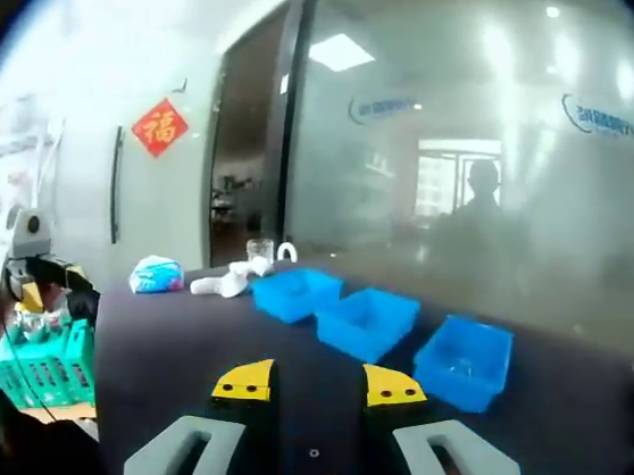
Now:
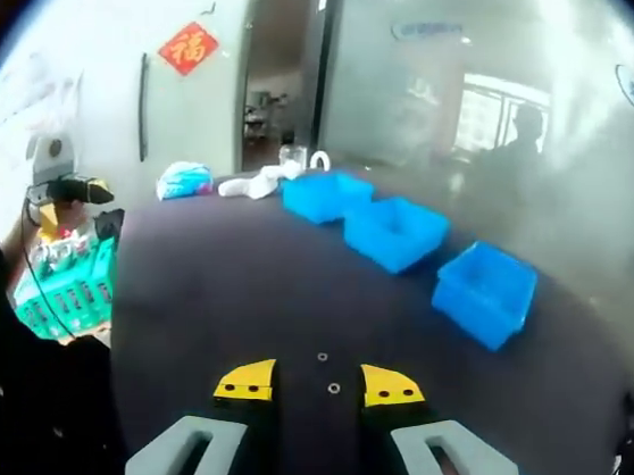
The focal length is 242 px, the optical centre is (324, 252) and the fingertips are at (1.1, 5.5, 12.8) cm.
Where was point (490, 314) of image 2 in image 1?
[471, 385]
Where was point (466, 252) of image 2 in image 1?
[439, 331]
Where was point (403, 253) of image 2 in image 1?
[378, 344]
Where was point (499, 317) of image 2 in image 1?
[480, 386]
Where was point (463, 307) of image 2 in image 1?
[443, 385]
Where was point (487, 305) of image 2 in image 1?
[468, 377]
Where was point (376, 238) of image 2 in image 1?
[351, 334]
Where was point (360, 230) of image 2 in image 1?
[333, 327]
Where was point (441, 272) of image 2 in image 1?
[417, 357]
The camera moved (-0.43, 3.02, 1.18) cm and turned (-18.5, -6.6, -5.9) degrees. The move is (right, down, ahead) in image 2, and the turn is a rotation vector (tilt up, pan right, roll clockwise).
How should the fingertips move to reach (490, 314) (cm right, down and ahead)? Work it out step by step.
In image 1: (471, 385)
Lens distortion: too large to triangulate
Depth ≈ 20.9 cm
Right of the camera ≈ 17.8 cm
Down from the camera ≈ 6.6 cm
From the fingertips = (right, down, depth) - fingertips = (17.8, 6.6, 20.9) - (1.1, 5.5, 12.8) = (16.7, 1.1, 8.1) cm
If I closed now, would that point be between the fingertips? no
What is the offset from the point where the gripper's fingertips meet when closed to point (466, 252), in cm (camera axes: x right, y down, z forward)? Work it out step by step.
In image 1: (439, 331)
Lens distortion: too large to triangulate
Depth ≈ 29.6 cm
Right of the camera ≈ 19.8 cm
Down from the camera ≈ 0.1 cm
From the fingertips = (right, down, depth) - fingertips = (19.8, 0.1, 29.6) - (1.1, 5.5, 12.8) = (18.7, -5.4, 16.8) cm
If I closed now, would that point be between the fingertips? no
